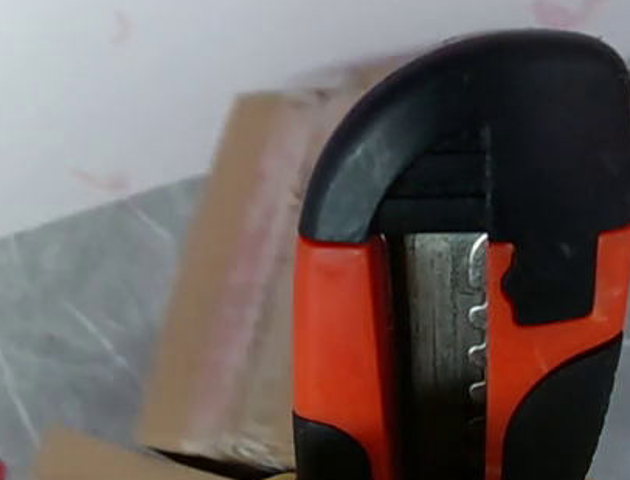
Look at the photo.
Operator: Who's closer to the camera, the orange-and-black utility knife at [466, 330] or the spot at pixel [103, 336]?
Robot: the orange-and-black utility knife at [466, 330]
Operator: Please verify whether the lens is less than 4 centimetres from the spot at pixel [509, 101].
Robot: no
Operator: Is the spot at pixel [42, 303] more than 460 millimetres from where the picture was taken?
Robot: yes
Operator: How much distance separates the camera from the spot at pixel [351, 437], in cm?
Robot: 7.2 centimetres
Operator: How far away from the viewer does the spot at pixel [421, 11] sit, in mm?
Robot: 491 millimetres
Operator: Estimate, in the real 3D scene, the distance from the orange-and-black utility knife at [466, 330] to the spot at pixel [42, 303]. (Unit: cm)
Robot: 67.9 centimetres
